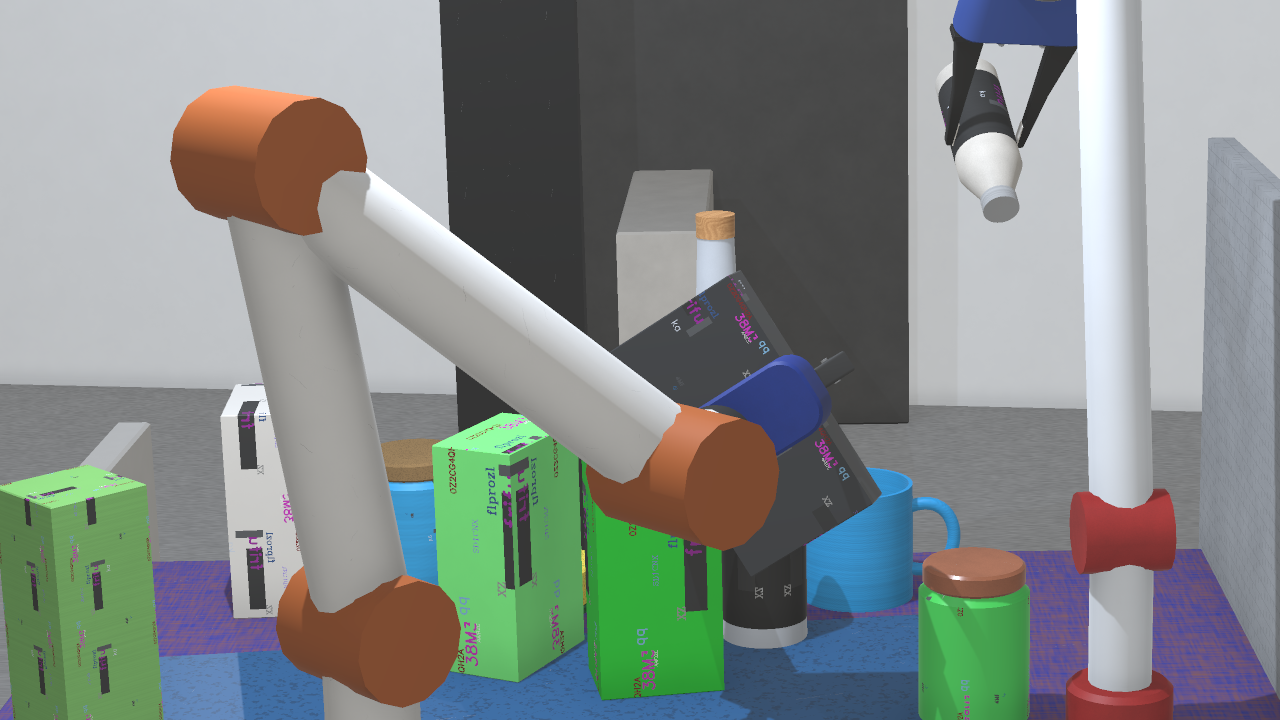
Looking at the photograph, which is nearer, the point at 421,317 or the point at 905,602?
the point at 421,317

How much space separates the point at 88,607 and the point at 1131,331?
27.58 inches

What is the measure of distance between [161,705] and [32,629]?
10.2 cm

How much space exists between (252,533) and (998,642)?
2.000 ft

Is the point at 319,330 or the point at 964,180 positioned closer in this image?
the point at 319,330

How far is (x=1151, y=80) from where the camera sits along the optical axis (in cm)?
486.5

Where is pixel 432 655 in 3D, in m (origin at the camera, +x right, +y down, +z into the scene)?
(-0.121, 0.173, 1.560)

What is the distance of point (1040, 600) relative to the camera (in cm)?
205.8

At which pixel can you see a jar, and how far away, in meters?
(974, 636), 1.761 meters

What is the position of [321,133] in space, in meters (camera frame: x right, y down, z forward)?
(-0.173, -0.123, 1.447)

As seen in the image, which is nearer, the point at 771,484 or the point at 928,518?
the point at 771,484

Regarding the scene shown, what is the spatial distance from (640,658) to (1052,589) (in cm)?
38.8

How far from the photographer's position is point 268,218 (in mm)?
1438

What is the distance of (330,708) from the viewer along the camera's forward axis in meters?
1.570

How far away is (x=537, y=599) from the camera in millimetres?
1923

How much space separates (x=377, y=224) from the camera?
1459mm

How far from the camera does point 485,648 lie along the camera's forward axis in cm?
191.6

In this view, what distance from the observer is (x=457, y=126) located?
12.113 feet
